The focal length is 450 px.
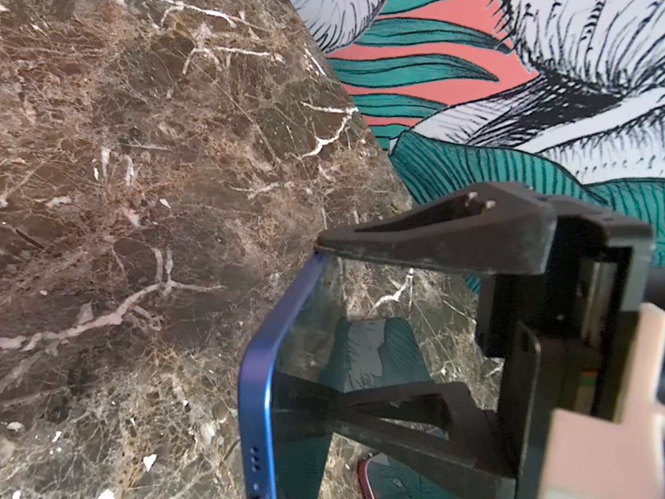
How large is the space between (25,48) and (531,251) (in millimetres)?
316

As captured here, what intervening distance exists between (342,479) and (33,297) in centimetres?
23.3

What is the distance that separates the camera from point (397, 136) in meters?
0.67

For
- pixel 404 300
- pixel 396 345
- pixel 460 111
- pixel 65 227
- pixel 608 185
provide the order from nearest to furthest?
1. pixel 65 227
2. pixel 396 345
3. pixel 404 300
4. pixel 608 185
5. pixel 460 111

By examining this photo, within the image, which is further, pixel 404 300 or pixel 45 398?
pixel 404 300

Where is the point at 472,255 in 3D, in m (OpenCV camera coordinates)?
(0.044, 0.003, 0.163)

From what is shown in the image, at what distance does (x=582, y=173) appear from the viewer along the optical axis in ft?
1.94

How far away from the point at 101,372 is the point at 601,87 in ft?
1.88

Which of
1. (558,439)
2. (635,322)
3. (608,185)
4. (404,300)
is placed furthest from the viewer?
(608,185)

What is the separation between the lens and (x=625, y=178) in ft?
1.89

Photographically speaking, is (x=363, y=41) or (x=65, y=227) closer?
(x=65, y=227)

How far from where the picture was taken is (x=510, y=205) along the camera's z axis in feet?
0.55

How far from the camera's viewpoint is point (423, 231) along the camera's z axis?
0.17 metres

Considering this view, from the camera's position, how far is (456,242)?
0.16 metres

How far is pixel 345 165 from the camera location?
52.0cm

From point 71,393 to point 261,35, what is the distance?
428 millimetres

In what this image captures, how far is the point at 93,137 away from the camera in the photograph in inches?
11.26

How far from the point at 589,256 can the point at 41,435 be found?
23.5 cm

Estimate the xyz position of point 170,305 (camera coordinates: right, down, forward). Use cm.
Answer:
(-10.4, 3.3, 27.1)

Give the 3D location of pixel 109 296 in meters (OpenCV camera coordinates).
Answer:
(-0.132, 0.025, 0.243)

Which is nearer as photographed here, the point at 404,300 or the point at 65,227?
the point at 65,227

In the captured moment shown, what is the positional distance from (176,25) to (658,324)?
0.41 m

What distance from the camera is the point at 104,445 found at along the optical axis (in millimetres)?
204
